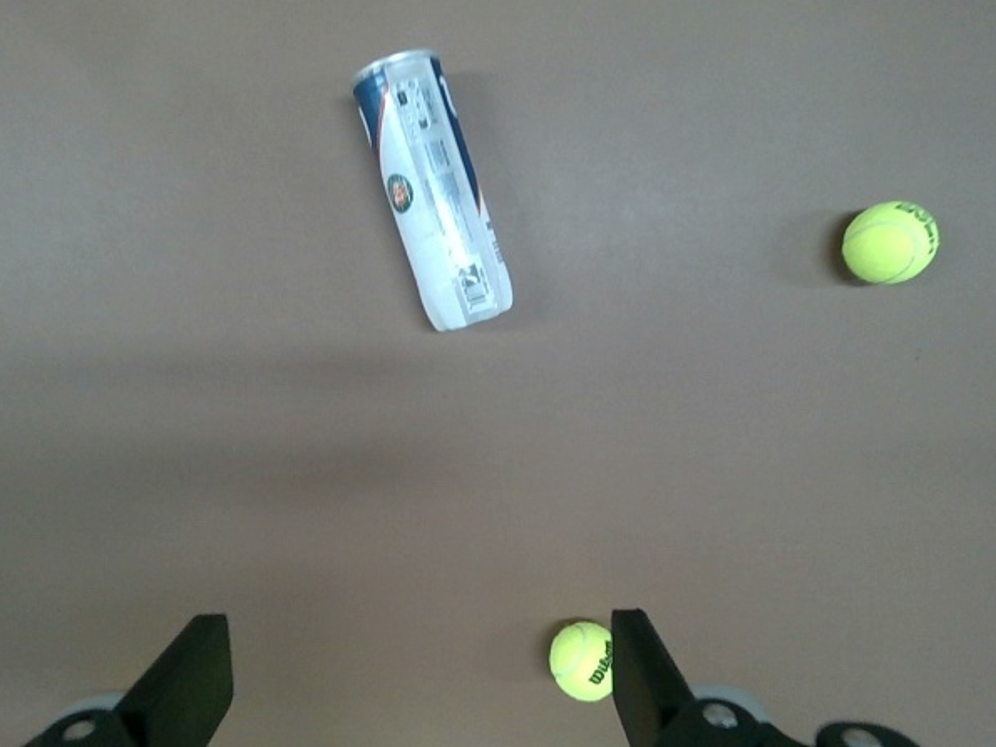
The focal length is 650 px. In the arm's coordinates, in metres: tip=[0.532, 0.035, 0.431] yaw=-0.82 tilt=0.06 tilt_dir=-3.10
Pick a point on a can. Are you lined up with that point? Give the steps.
Can: pixel (405, 106)
Where the gripper would land: (466, 372)
Offset right in the image ≈ -0.042 m
Offset up in the image ≈ 0.214 m
Image right, in the arm's axes = (cos(yaw), sin(yaw)) = (cos(-0.82), sin(-0.82)) = (0.682, -0.731)
Image up, in the arm's axes = (-sin(yaw), cos(yaw)) = (0.731, 0.682)
Move = offset right × image right + offset up × image up = -0.042 × (0.682, -0.731) + 0.214 × (0.731, 0.682) = (0.128, 0.177) m
Goal = tip + move = (0.532, 0.035) + (0.128, 0.177) = (0.660, 0.212) m
Length of the move = √(0.128² + 0.177²) = 0.218 m
Lined up (within 0.02 m)? 0.218 ≥ 0.02, so no
